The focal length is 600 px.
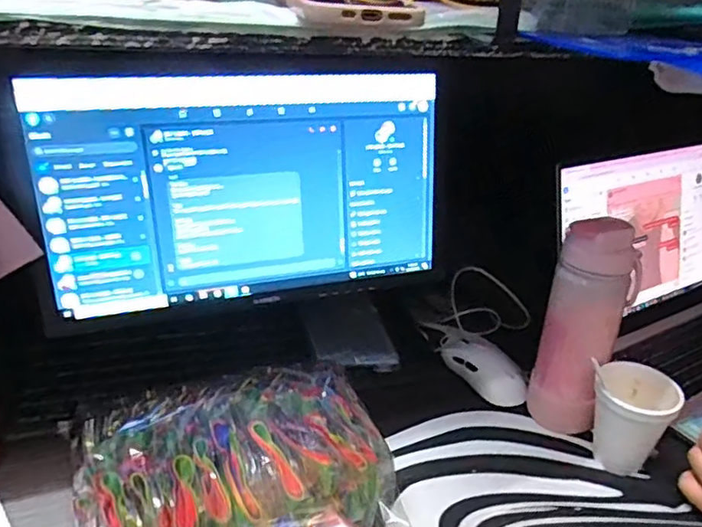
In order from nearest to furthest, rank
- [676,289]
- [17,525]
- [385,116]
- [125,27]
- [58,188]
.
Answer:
[125,27] < [17,525] < [58,188] < [385,116] < [676,289]

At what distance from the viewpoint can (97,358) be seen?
666 mm

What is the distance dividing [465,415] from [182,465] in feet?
1.051

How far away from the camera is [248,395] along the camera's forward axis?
0.550 meters

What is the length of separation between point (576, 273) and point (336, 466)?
28.9 cm

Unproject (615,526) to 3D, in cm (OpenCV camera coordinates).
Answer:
(23.6, 23.4, 51.7)

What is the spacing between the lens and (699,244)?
0.860 m

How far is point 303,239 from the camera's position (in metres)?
0.679

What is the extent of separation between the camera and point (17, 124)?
1.834 ft

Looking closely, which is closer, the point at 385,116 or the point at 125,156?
the point at 125,156

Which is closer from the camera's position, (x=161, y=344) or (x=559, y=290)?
(x=559, y=290)

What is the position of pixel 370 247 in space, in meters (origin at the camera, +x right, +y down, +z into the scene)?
(0.024, -0.020, 0.708)

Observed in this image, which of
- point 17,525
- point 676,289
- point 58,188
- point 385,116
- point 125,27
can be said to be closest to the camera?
point 125,27

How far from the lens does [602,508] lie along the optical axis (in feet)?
1.760

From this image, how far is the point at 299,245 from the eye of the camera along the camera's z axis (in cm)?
67.8

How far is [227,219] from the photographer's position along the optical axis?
64.7 centimetres

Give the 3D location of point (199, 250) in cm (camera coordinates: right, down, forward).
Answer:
(-16.0, -1.4, 64.9)

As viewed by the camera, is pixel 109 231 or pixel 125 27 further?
pixel 109 231

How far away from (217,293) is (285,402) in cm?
17.6

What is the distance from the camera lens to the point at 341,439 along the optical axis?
50.5cm

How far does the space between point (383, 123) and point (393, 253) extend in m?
0.153

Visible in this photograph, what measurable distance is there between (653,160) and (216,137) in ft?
1.895

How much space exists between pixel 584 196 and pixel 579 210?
2.0 centimetres
